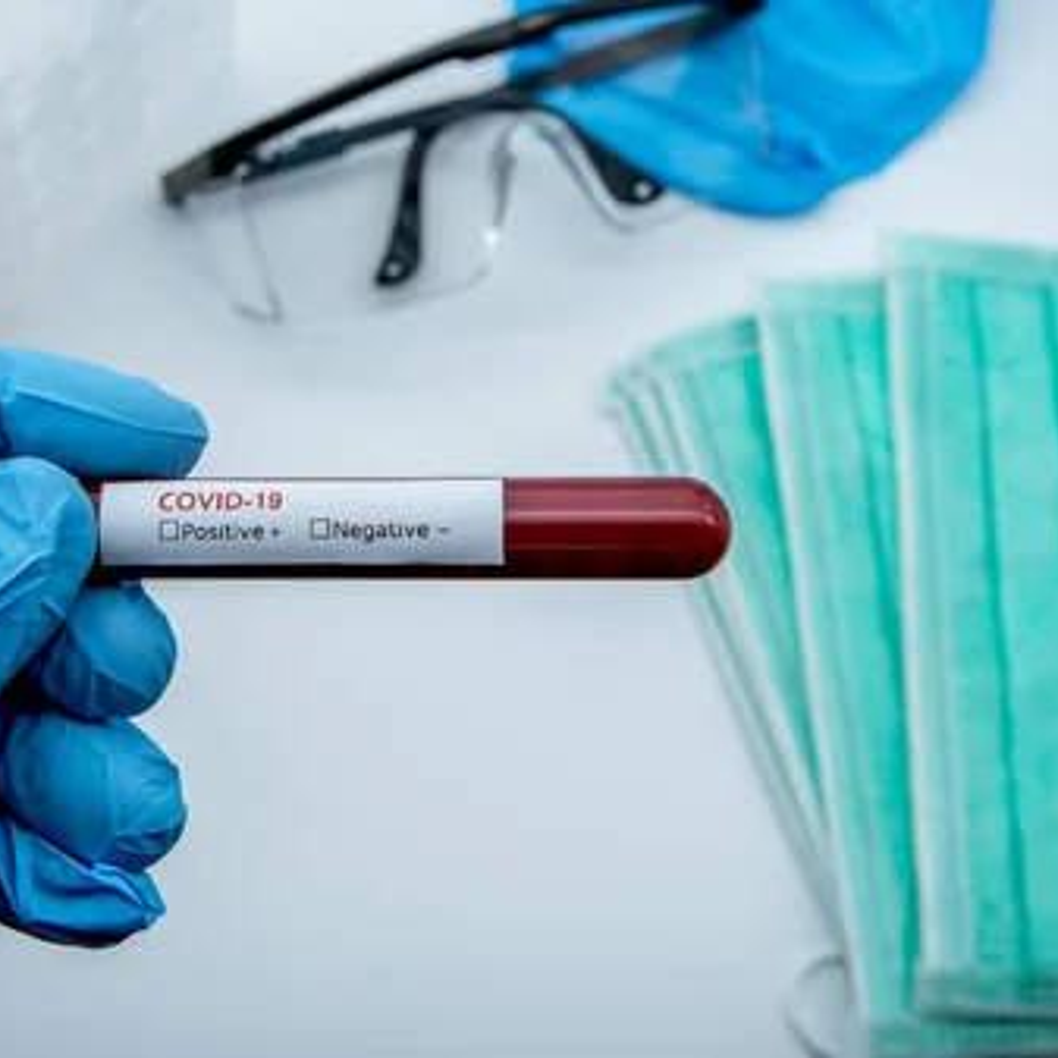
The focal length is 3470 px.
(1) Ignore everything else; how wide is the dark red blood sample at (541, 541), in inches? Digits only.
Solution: 0.6
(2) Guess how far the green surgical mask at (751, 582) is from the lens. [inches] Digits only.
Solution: 27.4
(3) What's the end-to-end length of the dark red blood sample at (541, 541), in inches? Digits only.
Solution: 3.9
